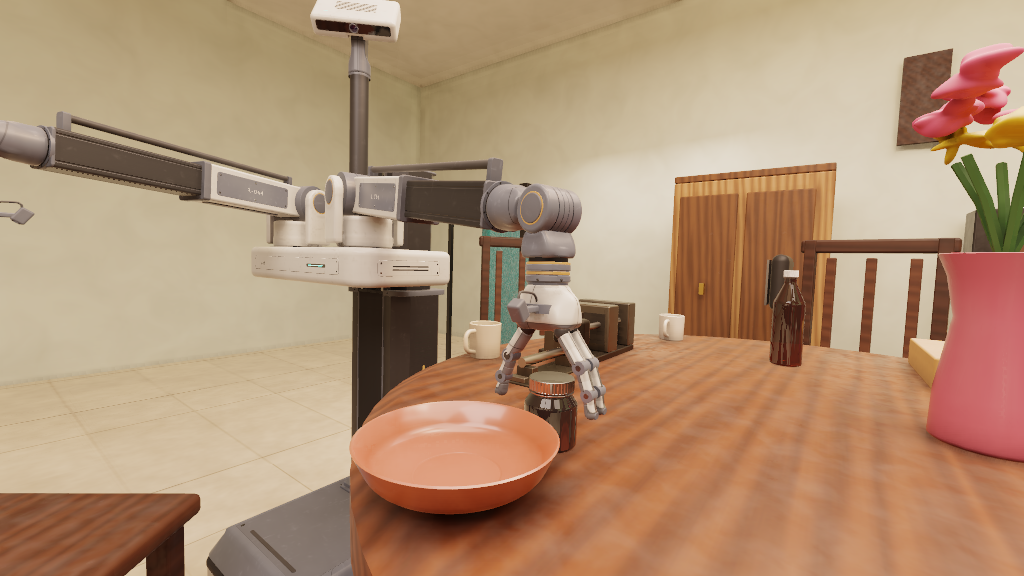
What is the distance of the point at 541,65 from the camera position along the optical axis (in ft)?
15.830

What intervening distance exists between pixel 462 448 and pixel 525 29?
16.142 feet

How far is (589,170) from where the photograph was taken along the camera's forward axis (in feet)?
14.770

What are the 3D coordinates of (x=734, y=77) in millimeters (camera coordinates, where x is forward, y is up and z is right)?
(3650, 1824, 1928)

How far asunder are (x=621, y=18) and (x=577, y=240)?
7.353 ft

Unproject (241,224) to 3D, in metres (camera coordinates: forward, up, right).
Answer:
(4.332, 0.653, -2.782)

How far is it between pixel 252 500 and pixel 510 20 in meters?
4.551

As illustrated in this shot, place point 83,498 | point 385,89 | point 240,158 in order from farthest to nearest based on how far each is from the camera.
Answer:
point 385,89
point 240,158
point 83,498

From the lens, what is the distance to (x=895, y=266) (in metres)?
3.062

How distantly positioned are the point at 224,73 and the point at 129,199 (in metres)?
1.509

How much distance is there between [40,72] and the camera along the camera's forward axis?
125.51 inches

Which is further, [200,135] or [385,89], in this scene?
[385,89]

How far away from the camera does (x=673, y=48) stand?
3948 mm

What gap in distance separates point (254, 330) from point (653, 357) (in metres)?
4.607

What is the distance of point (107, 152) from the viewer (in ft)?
2.630

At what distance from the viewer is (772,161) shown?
3.500 metres

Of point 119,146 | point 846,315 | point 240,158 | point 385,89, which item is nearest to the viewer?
point 119,146

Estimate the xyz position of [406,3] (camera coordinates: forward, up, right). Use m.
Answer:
(4.071, 2.750, -1.020)

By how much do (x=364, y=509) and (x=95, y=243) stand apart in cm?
453.9

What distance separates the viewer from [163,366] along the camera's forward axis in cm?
380.2

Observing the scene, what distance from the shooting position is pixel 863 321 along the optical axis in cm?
181.7

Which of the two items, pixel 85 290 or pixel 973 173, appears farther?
pixel 85 290

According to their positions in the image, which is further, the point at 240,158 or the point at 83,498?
the point at 240,158
